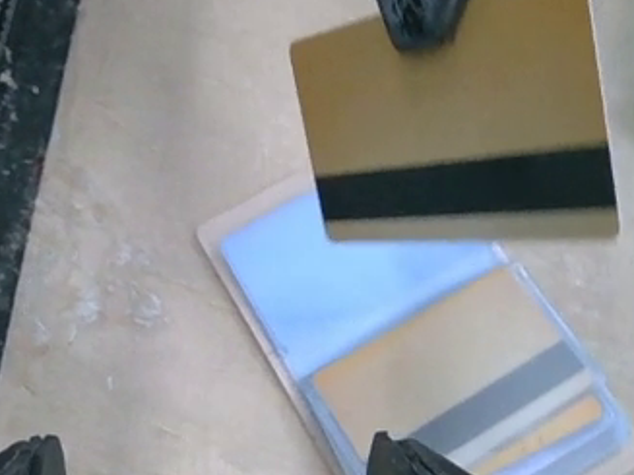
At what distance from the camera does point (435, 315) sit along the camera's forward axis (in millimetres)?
313

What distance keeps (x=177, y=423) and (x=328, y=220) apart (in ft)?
0.400

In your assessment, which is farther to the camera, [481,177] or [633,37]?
[633,37]

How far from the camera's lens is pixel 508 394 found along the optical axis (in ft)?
0.987

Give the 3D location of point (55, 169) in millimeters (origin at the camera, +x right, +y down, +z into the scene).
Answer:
(-108, -28, 338)

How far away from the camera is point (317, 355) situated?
12.20 inches

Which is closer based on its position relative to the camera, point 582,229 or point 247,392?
point 582,229

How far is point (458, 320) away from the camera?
31.2cm

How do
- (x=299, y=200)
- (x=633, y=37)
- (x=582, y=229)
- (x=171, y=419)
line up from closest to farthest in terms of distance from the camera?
(x=582, y=229) → (x=171, y=419) → (x=299, y=200) → (x=633, y=37)

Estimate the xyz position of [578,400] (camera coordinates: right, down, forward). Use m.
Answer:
(0.090, 0.057, 0.302)

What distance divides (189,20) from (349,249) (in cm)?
12.9

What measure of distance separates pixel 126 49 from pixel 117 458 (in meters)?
0.174

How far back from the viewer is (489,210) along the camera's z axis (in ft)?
0.615

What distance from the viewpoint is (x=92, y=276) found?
323 millimetres

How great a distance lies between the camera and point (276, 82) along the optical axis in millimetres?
361

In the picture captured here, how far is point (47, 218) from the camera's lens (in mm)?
330

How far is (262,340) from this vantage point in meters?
0.314

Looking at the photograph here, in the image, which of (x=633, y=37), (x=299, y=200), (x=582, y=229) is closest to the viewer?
(x=582, y=229)

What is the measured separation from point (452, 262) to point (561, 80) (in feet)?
0.534

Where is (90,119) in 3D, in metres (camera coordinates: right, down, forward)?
(-0.096, -0.050, 0.348)

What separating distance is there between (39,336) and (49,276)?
24 mm

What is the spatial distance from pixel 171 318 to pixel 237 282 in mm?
30
